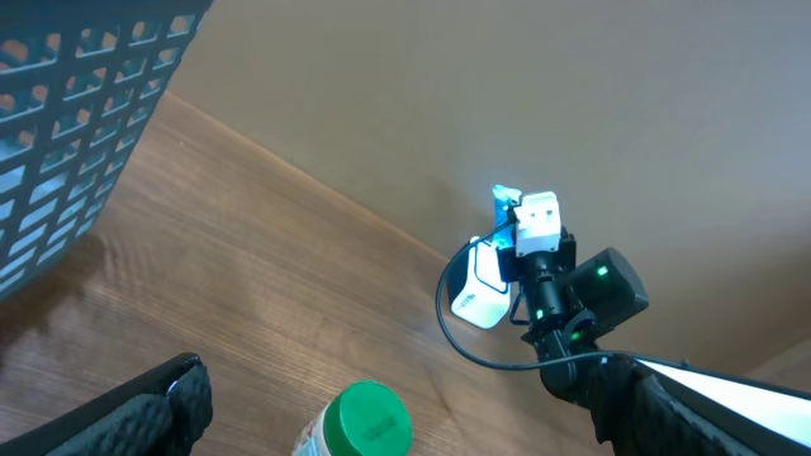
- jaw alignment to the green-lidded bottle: Left: 0.9 in and down: 4.4 in.
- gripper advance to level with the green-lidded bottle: 2.9 in.
